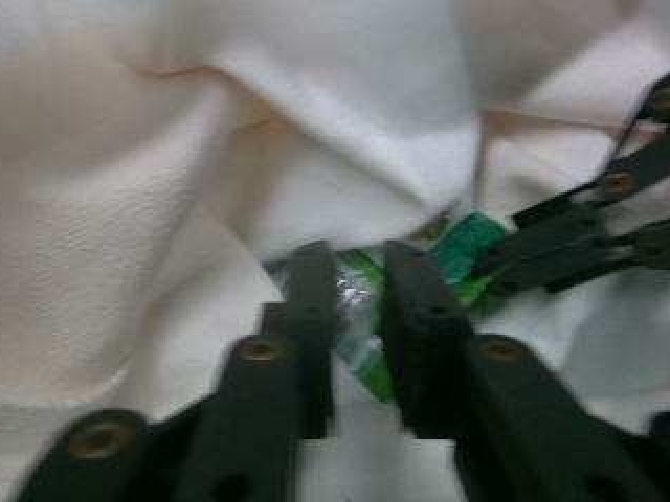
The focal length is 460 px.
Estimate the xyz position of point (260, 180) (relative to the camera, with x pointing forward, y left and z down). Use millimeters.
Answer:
(127, 21, -20)

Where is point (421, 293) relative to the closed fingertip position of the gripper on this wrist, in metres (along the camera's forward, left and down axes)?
(-0.031, -0.012, 0.000)

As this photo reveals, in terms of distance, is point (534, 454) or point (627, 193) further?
point (627, 193)

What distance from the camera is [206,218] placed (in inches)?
4.76

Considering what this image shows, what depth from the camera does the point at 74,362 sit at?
0.278 feet

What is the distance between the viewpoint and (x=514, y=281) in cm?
13.9

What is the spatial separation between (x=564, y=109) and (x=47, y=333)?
0.17 metres

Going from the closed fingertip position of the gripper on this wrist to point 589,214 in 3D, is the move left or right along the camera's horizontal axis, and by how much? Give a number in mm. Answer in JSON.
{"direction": "right", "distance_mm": 67}

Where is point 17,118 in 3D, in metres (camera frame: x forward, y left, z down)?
(0.091, 0.066, -0.028)

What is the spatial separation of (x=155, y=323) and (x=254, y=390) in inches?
2.37

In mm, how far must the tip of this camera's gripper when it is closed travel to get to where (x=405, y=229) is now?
21

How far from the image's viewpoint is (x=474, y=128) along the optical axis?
146 mm

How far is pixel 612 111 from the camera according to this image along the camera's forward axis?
0.17 metres

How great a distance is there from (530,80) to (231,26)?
0.402ft

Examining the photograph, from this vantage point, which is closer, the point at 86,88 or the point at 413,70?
the point at 86,88

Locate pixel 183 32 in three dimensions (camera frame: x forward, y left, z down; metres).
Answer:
(0.094, 0.032, -0.046)

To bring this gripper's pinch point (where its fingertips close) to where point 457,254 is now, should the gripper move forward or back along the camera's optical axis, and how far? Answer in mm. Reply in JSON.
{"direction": "forward", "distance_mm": 34}

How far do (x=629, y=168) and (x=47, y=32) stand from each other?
0.478 feet

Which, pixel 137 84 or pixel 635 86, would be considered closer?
pixel 137 84

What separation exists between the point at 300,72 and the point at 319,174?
29 mm

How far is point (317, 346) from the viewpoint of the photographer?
77mm

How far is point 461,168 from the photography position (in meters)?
0.14

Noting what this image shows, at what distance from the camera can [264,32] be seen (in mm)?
97

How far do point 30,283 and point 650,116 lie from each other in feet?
0.50

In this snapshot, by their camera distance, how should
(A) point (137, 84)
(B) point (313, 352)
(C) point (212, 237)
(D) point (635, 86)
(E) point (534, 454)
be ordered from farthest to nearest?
(D) point (635, 86)
(C) point (212, 237)
(A) point (137, 84)
(B) point (313, 352)
(E) point (534, 454)

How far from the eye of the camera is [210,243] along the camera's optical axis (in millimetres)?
121

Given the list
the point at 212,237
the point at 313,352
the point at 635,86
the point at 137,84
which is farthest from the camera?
the point at 635,86
